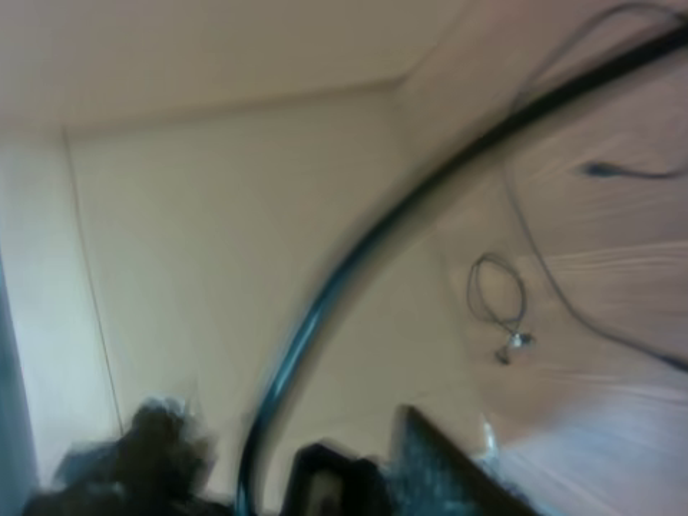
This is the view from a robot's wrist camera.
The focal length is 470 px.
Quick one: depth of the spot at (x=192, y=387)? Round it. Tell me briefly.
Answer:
From the lens, the spot at (x=192, y=387) is about 83cm away.
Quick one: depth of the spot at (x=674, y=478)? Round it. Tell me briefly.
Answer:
From the lens, the spot at (x=674, y=478) is about 57cm away.
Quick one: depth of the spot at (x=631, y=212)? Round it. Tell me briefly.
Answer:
From the lens, the spot at (x=631, y=212) is about 53cm away.
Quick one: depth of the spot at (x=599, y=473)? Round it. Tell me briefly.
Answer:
From the lens, the spot at (x=599, y=473) is about 69cm away.
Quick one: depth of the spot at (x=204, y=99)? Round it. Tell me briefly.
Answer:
From the lens, the spot at (x=204, y=99) is about 82cm away.
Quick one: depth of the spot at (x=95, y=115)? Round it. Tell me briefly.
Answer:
From the lens, the spot at (x=95, y=115) is about 78cm away.
